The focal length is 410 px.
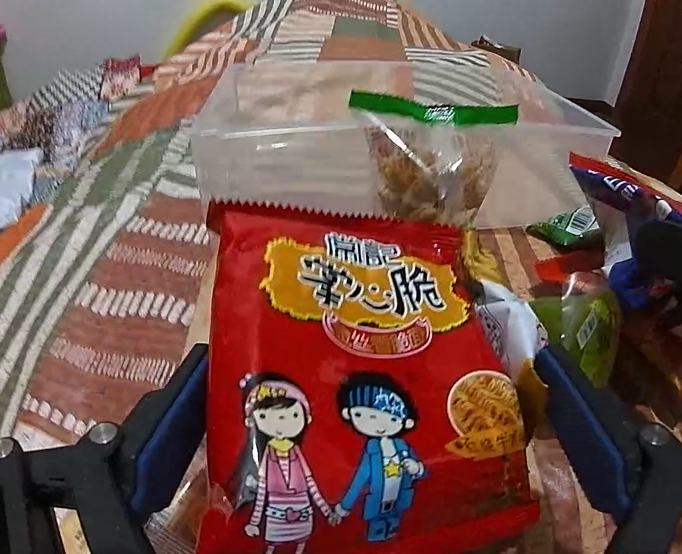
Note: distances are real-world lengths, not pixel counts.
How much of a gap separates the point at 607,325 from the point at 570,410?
76 millimetres

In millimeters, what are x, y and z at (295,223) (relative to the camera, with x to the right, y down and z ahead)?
(-15, -17, 129)

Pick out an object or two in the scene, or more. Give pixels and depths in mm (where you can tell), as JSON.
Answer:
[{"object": "red noodle-snack packet", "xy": [365, 393], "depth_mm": 95}, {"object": "green seal", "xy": [432, 167], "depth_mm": 162}, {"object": "clear plastic box", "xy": [272, 141]}]

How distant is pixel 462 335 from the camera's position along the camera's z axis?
0.12 metres

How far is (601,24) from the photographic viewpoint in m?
1.53

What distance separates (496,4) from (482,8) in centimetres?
7.6

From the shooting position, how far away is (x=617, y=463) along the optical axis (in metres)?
0.06

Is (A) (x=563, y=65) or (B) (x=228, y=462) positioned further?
(A) (x=563, y=65)

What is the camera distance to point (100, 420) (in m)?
0.15

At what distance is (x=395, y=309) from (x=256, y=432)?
5.5cm

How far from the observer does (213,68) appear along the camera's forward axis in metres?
0.50

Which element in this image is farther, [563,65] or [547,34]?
[563,65]

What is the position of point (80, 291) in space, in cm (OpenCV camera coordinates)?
(-15.2, 1.2, 20.2)

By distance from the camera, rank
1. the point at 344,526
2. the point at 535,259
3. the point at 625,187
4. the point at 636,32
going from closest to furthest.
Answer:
the point at 344,526, the point at 625,187, the point at 535,259, the point at 636,32

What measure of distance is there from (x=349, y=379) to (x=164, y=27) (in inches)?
65.05

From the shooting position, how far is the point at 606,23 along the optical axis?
1533 mm

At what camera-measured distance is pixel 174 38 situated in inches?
50.84

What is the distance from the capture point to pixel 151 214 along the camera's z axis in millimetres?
261
